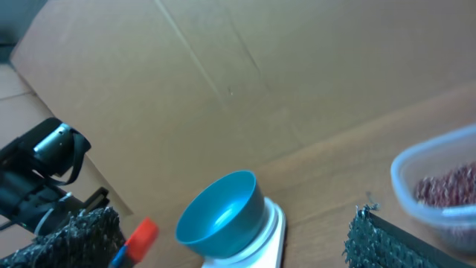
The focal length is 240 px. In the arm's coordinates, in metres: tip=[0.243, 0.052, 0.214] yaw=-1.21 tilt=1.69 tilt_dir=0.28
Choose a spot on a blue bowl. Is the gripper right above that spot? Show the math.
Blue bowl: at (232, 229)
Where the gripper would land: below the image
Error right in the image ≈ -0.095 m
Error up in the image ≈ 0.211 m
Image right, in the arm's axes = (cos(yaw), sin(yaw)) = (cos(-1.21), sin(-1.21)) = (0.353, -0.936)
Image up, in the arm's axes = (-sin(yaw), cos(yaw)) = (0.936, 0.353)
Move = error right × image right + error up × image up = -0.095 × (0.353, -0.936) + 0.211 × (0.936, 0.353) = (0.164, 0.163) m
New position = tip + move = (0.243, 0.052) + (0.164, 0.163) = (0.407, 0.215) m
Length of the move = √(0.164² + 0.163²) = 0.231 m
Lined up (within 0.02 m)? 0.231 ≥ 0.02, so no
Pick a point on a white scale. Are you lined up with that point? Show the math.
White scale: at (262, 255)
Where the gripper would land: below the image
Error right in the image ≈ -0.084 m
Error up in the image ≈ 0.214 m
Image right, in the arm's axes = (cos(yaw), sin(yaw)) = (cos(-1.21), sin(-1.21)) = (0.353, -0.936)
Image up, in the arm's axes = (-sin(yaw), cos(yaw)) = (0.936, 0.353)
Move = error right × image right + error up × image up = -0.084 × (0.353, -0.936) + 0.214 × (0.936, 0.353) = (0.171, 0.154) m
New position = tip + move = (0.243, 0.052) + (0.171, 0.154) = (0.414, 0.206) m
Length of the move = √(0.171² + 0.154²) = 0.230 m
Lined up (within 0.02 m)? 0.230 ≥ 0.02, so no
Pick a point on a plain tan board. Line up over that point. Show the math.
Plain tan board: at (338, 168)
Where the gripper would land: below the image
Error right in the image ≈ 0.094 m
Error up in the image ≈ 0.358 m
Image right, in the arm's axes = (cos(yaw), sin(yaw)) = (cos(-1.21), sin(-1.21)) = (0.353, -0.936)
Image up, in the arm's axes = (-sin(yaw), cos(yaw)) = (0.936, 0.353)
Move = error right × image right + error up × image up = 0.094 × (0.353, -0.936) + 0.358 × (0.936, 0.353) = (0.368, 0.038) m
New position = tip + move = (0.243, 0.052) + (0.368, 0.038) = (0.611, 0.090) m
Length of the move = √(0.368² + 0.038²) = 0.370 m
Lined up already (within 0.02 m)? 0.370 ≥ 0.02, so no
